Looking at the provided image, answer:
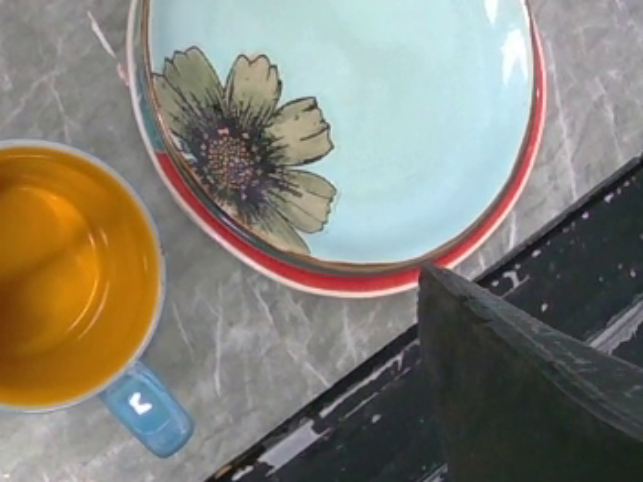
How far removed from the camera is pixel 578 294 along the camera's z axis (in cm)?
46.8

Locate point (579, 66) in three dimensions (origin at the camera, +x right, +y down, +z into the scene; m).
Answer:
(0.149, -0.103, 0.476)

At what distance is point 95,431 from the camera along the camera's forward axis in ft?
1.164

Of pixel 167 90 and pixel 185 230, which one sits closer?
pixel 167 90

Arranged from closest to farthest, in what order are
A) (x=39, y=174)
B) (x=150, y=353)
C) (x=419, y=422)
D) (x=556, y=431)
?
(x=556, y=431), (x=39, y=174), (x=150, y=353), (x=419, y=422)

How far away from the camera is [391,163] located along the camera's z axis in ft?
1.237

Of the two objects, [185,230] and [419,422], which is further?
[419,422]

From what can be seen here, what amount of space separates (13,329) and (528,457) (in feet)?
0.675

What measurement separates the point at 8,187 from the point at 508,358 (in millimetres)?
193

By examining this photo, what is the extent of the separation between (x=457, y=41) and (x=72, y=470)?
0.273 meters

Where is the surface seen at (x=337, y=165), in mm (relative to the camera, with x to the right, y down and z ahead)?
(6, -35, 365)

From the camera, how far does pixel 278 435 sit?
393 mm

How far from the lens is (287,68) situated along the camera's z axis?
355 mm

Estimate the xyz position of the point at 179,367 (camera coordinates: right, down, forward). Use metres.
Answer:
(-0.068, 0.060, 0.372)

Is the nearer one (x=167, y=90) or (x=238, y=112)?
(x=167, y=90)

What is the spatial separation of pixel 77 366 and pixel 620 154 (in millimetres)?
357

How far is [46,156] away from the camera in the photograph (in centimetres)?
23.9

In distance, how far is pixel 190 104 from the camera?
328 millimetres

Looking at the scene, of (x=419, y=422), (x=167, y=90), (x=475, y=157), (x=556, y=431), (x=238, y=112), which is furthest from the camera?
(x=419, y=422)

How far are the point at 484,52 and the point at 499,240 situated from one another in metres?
0.107

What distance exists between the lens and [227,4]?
34.1 cm

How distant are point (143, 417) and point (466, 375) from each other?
0.167 metres

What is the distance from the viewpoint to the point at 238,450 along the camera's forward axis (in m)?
0.384
